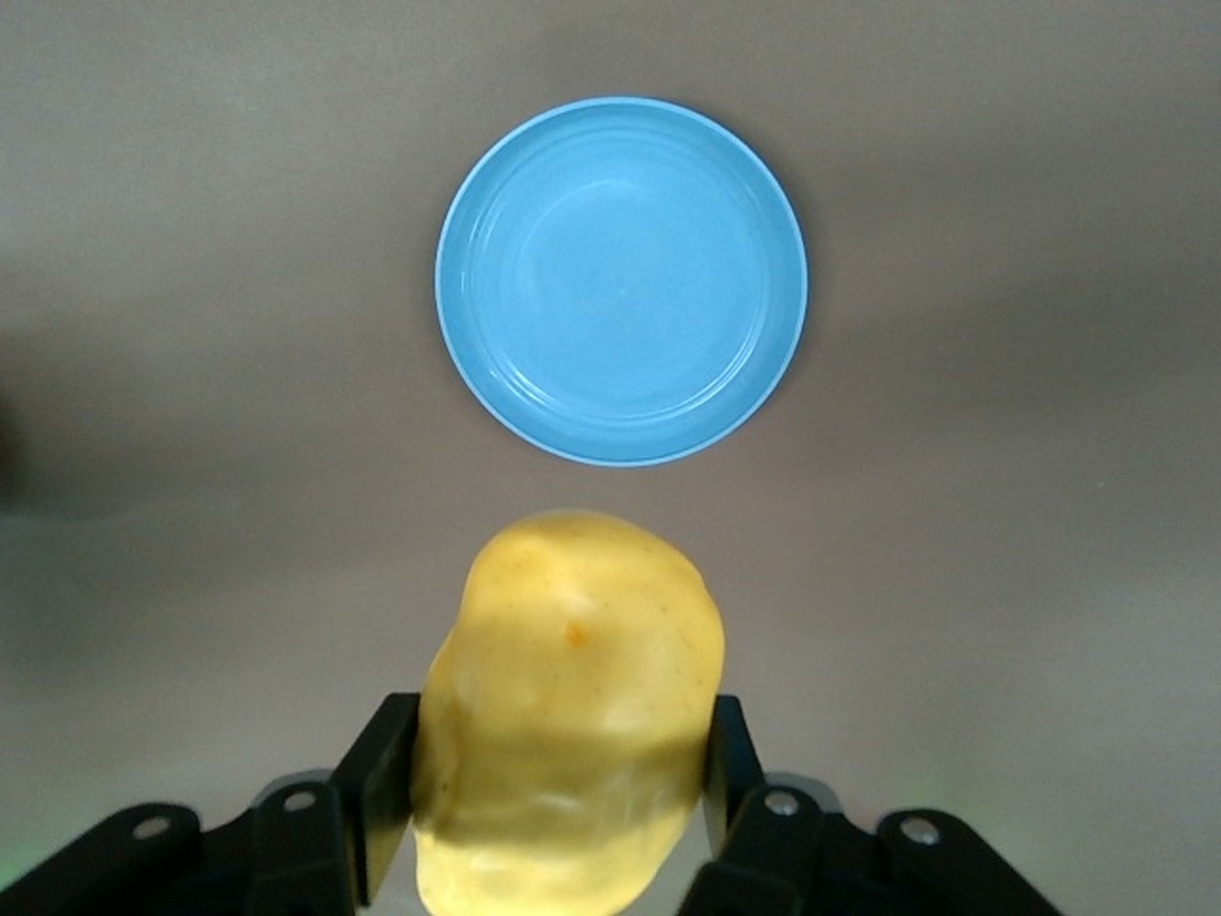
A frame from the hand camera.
In image terms, the vertical direction the potato must move to reach the blue plate at (620, 258) is up.
versus the potato, the blue plate at (620, 258) in camera depth: farther
